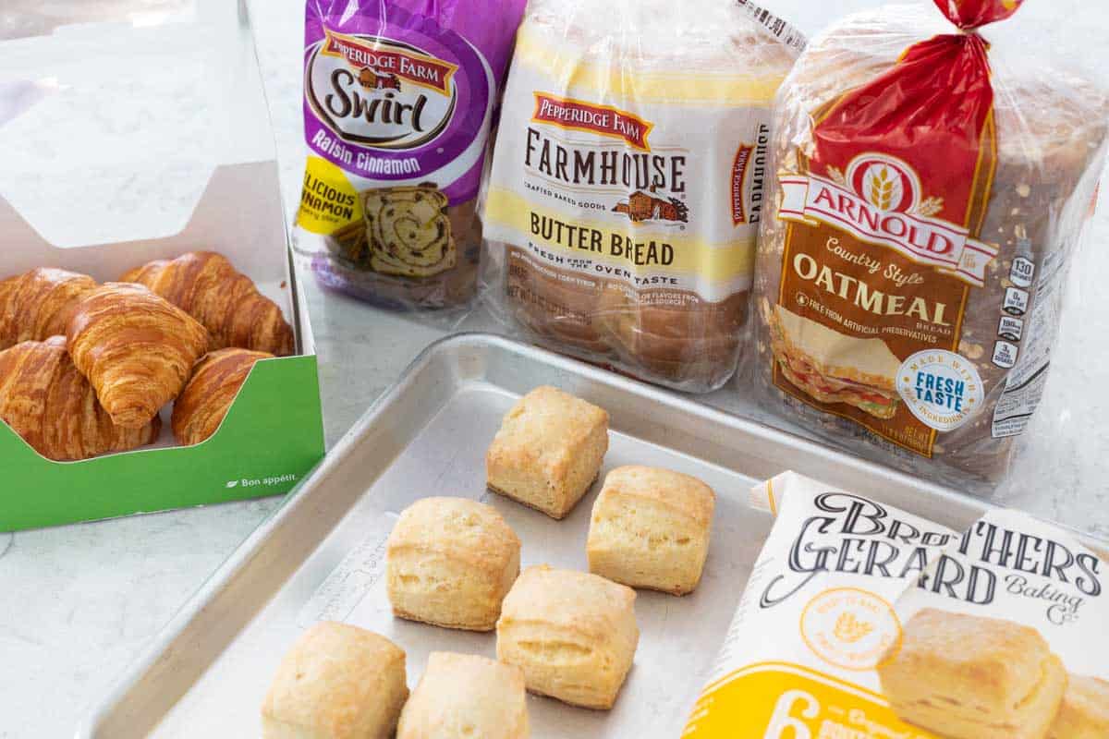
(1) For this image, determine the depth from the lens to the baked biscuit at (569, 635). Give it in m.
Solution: Approximately 0.826m
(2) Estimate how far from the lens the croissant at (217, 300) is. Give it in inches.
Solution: Approximately 39.1in
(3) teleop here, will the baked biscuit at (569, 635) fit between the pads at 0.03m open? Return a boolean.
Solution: False
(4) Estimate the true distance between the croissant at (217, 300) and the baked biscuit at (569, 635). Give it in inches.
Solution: Approximately 12.2in
